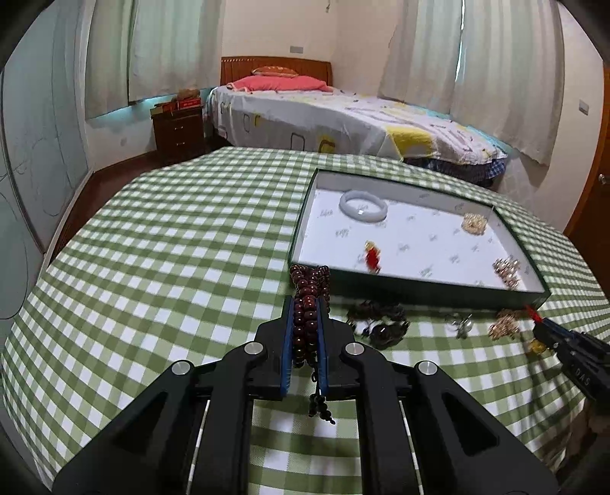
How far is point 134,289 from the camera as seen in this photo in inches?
7.35

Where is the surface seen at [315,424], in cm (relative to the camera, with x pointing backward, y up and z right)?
(-12.0, -11.7, 0.6)

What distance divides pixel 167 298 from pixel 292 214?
0.599ft

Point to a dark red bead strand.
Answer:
(311, 289)

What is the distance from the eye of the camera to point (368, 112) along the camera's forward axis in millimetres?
745

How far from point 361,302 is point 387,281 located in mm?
34

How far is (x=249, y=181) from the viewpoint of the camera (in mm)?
370

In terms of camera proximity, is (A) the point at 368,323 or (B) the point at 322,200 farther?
(B) the point at 322,200

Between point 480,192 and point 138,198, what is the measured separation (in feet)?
2.634

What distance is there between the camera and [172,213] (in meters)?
0.290

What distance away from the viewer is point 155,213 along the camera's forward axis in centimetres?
28.9

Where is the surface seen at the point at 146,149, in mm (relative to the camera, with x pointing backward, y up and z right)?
(-1778, 947, -1556)

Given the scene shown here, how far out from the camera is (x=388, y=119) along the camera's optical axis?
67.5 centimetres

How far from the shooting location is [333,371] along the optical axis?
6.6cm

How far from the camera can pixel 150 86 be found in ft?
4.470

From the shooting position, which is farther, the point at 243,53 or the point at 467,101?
the point at 243,53

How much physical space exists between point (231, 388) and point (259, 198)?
296 millimetres

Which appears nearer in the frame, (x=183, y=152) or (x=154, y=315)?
(x=154, y=315)
